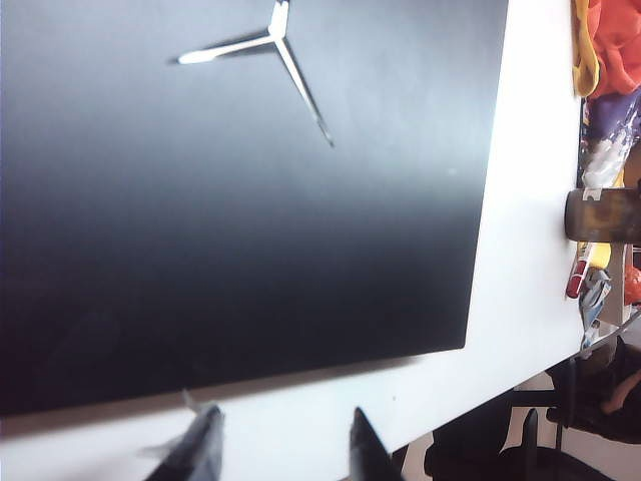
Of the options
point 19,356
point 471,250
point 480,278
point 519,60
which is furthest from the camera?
point 519,60

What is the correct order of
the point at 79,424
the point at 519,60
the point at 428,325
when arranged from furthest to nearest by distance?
the point at 519,60 → the point at 428,325 → the point at 79,424

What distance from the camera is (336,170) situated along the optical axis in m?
0.152

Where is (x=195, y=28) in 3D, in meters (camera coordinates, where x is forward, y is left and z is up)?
(0.109, 0.032, 0.051)

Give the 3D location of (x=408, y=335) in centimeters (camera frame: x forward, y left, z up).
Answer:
(20.2, -3.5, -4.1)

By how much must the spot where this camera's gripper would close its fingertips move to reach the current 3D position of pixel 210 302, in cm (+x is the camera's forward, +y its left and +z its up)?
(2.0, 2.1, 2.3)

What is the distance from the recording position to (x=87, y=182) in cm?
9.1

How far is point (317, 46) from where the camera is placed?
0.142m

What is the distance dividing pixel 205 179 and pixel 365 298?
82 millimetres

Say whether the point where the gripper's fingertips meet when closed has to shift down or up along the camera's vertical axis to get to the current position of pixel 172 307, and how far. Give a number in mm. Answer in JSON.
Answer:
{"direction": "up", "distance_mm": 23}

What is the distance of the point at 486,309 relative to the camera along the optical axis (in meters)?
0.364

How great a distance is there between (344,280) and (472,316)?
210mm

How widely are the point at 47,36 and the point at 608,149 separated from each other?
0.727 meters

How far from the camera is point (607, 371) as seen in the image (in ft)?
8.624

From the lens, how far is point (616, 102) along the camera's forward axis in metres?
0.685

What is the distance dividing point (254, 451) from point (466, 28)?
0.703 feet

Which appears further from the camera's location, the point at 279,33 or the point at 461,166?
the point at 461,166

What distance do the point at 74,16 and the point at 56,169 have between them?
3.0 centimetres

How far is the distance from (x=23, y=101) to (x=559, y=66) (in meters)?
0.565

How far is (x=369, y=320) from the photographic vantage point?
0.175m

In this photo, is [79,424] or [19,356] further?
[79,424]

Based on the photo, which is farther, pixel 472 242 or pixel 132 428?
pixel 472 242

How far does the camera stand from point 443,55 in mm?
209

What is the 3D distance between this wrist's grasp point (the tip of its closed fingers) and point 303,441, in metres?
0.103

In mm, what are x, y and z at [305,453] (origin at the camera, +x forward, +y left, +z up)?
(189, 10, -88)

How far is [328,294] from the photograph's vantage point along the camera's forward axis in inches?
6.05

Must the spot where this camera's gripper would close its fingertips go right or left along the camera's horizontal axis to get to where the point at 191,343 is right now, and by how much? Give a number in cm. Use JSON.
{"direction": "left", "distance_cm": 2.4}
